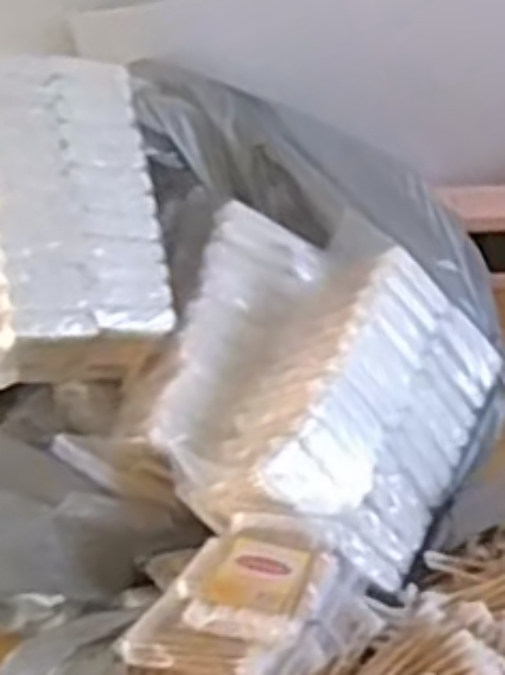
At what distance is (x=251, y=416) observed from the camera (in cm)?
71.8

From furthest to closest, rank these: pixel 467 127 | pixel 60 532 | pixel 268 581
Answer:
1. pixel 467 127
2. pixel 60 532
3. pixel 268 581

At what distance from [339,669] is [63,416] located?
0.268 m

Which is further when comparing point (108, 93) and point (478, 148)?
point (478, 148)

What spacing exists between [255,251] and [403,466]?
0.191 meters

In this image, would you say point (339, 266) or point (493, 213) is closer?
point (339, 266)

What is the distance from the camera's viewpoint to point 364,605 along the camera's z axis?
636 millimetres

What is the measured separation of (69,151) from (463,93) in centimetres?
47.9

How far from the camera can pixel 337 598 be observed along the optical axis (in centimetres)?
63.2

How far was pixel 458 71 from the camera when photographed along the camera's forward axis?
1110 mm

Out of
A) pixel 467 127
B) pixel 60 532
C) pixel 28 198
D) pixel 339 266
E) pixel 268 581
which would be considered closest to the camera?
pixel 268 581

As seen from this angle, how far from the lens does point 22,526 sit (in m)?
0.662

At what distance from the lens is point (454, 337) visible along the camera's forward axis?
76.5 cm

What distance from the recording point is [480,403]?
76.5 cm

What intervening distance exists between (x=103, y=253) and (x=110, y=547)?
0.182 meters

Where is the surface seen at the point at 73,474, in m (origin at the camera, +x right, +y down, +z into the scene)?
(-0.104, 0.080, 0.716)

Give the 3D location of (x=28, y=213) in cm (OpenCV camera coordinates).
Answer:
(-13.6, -7.6, 74.5)

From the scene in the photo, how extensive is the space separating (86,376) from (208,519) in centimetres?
14.9

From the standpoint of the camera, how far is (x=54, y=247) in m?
0.742

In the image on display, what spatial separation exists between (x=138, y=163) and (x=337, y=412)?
0.756 ft

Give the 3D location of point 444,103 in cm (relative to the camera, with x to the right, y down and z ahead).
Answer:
(18.2, -22.1, 113.5)

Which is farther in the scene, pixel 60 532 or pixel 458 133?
pixel 458 133

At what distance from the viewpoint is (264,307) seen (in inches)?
31.30
